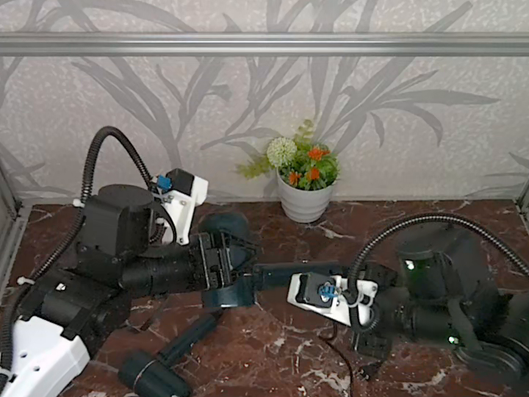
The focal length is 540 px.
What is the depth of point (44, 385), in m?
0.47
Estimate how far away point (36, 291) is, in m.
0.52
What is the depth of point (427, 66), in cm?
102.5
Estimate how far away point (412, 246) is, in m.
0.49
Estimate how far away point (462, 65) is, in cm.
102.6
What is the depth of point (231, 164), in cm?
119.1
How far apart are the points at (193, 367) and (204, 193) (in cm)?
42.1
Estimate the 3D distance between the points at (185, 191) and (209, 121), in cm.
51.3
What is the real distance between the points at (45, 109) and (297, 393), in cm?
73.6
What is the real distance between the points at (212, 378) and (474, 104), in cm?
74.7
